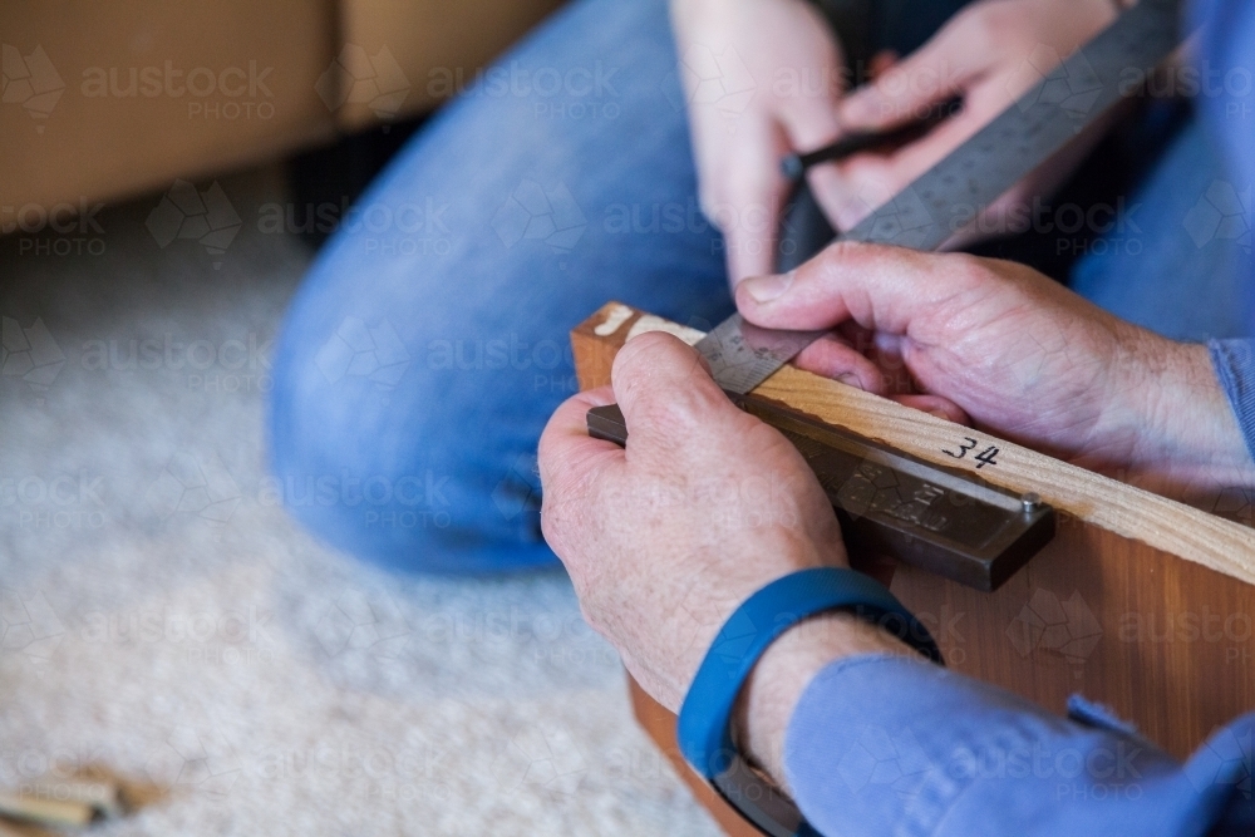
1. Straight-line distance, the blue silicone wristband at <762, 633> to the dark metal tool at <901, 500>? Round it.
6 centimeters
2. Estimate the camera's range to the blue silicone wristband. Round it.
48 centimeters
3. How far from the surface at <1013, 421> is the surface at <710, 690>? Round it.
18 centimeters
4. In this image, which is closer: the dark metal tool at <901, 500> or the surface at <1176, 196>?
The dark metal tool at <901, 500>
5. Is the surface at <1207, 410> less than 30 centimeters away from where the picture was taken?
No
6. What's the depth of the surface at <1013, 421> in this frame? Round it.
61 centimeters
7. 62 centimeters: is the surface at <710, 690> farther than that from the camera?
No
